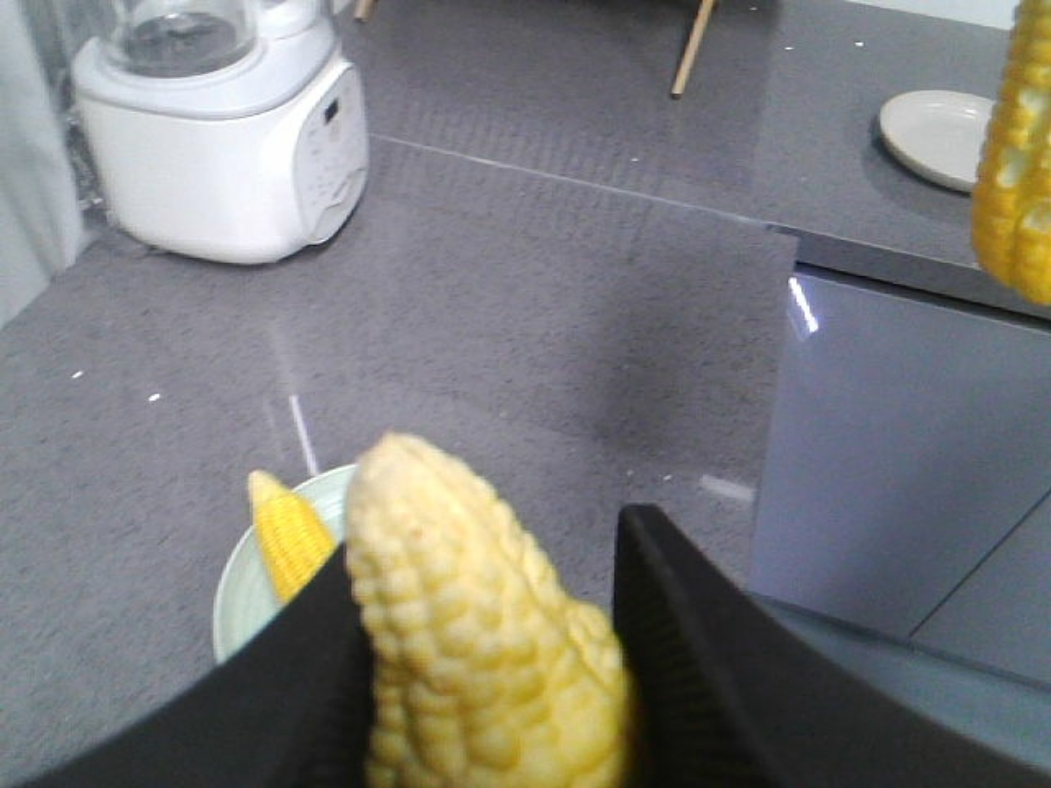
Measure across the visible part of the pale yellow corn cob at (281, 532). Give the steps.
Physical size ≈ 3.9 cm
Edge pixels: (259, 540), (319, 519)
Size in the image = √((319 − 259)² + (540 − 519)²) = 64 px
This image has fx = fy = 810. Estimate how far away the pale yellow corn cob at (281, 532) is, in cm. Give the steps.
Distance from the camera = focal length × physical size ÷ size in the image = 810 × 3.9 ÷ 64 = 49.4 cm
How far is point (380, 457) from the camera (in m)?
0.098
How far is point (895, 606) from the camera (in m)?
1.240
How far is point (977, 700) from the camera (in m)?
1.360
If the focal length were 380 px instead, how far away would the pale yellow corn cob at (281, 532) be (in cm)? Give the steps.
Distance from the camera = focal length × physical size ÷ size in the image = 380 × 3.9 ÷ 64 = 23.2 cm
